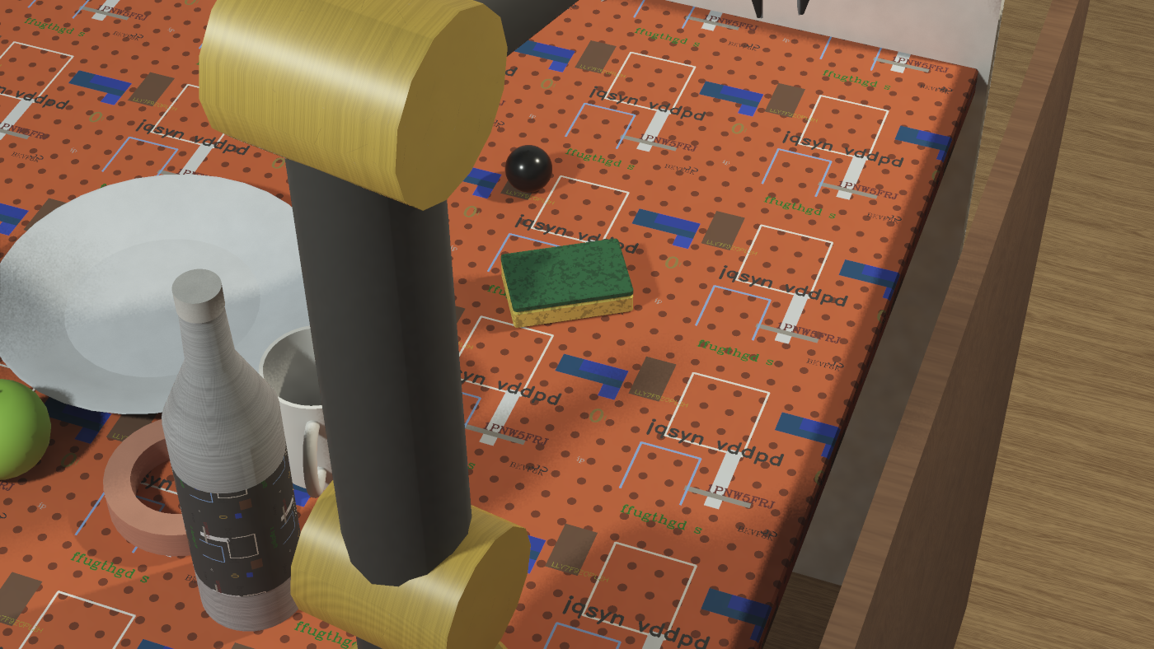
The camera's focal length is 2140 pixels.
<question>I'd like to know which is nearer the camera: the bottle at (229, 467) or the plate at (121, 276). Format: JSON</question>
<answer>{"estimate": "bottle"}</answer>
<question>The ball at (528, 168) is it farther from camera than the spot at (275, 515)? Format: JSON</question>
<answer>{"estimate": true}</answer>
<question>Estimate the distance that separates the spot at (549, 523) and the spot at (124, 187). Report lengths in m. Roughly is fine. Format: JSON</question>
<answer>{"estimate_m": 0.5}</answer>
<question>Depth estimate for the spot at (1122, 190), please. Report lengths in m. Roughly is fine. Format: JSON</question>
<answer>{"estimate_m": 3.0}</answer>
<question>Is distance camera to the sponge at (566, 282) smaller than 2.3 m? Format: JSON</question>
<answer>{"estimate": true}</answer>
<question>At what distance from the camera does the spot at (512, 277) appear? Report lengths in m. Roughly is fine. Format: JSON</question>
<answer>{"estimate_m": 1.7}</answer>
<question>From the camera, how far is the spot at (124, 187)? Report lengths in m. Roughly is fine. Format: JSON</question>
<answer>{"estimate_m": 1.8}</answer>
